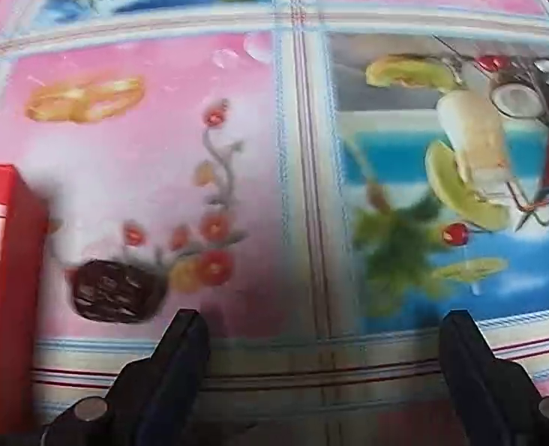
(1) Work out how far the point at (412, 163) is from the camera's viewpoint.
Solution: I'd say 6.1 in.
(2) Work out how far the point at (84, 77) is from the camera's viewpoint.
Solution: I'd say 7.0 in.
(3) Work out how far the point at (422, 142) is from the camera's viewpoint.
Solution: I'd say 6.3 in.
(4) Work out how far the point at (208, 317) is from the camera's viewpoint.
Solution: I'd say 5.2 in.
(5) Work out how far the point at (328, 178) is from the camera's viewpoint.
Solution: I'd say 6.0 in.
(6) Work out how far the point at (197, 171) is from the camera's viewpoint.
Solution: I'd say 6.1 in.
